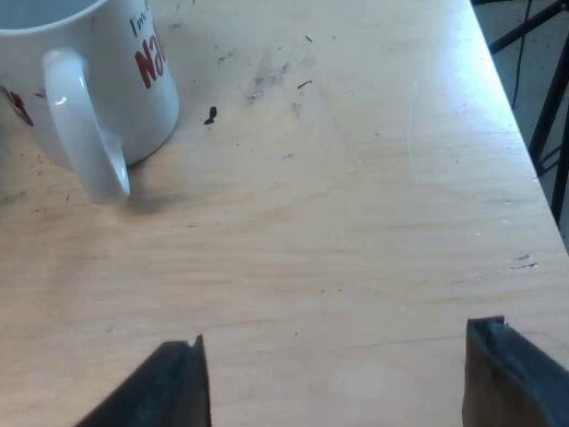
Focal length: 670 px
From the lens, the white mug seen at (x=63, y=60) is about 289 millimetres away.
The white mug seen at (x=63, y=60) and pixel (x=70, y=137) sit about 33 millimetres from each other.
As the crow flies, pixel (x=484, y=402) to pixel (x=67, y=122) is 225 millimetres.
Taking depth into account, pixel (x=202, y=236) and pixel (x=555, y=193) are 879 millimetres apart.
